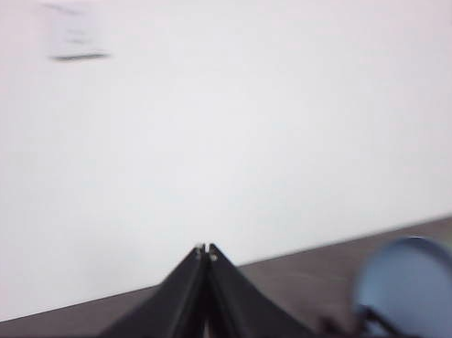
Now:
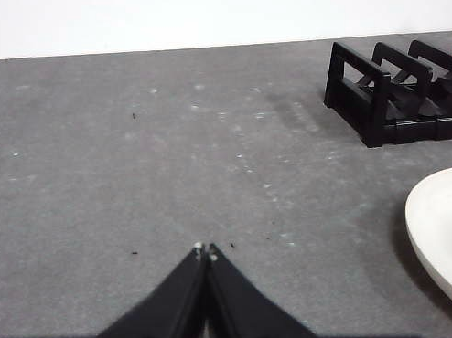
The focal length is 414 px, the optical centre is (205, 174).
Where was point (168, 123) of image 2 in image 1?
out of view
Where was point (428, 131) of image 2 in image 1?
out of view
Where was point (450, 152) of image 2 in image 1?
out of view
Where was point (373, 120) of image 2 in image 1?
out of view
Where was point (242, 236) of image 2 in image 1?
out of view
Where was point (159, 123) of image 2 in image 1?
out of view
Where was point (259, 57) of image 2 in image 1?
hidden
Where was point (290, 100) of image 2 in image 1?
out of view
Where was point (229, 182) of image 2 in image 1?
out of view
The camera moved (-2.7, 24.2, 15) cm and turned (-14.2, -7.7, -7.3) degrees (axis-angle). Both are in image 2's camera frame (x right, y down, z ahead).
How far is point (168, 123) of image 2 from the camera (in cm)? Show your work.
In image 1: out of view, so can't triangulate
Estimated depth ≈ 49.2 cm
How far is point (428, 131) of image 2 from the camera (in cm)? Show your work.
In image 1: out of view, so can't triangulate
Estimated depth ≈ 44.3 cm
